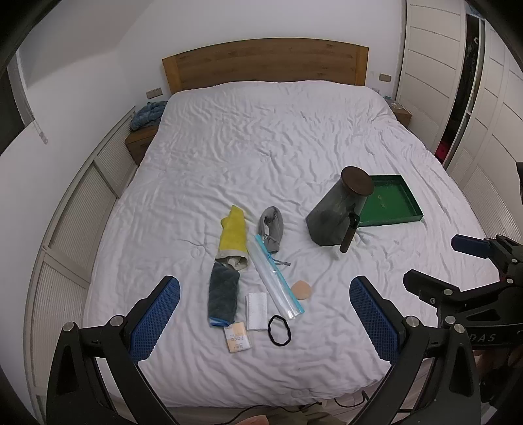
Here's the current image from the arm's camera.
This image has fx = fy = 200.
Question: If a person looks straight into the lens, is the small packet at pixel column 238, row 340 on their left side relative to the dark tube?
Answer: no

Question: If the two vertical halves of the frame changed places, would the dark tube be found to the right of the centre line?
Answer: no

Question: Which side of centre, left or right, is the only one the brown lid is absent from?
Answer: left

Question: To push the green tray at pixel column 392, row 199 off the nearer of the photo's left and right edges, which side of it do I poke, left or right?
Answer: left

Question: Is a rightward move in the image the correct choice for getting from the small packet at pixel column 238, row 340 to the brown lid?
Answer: yes

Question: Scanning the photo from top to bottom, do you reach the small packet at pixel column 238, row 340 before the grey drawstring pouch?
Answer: no

